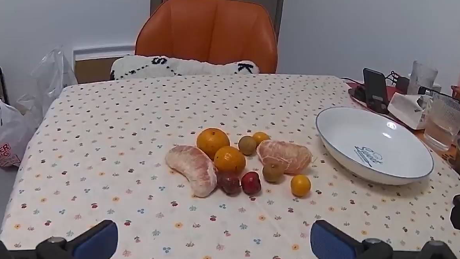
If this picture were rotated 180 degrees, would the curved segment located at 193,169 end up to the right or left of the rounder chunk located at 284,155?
Right.
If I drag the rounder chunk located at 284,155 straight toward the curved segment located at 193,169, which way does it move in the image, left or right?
Left.
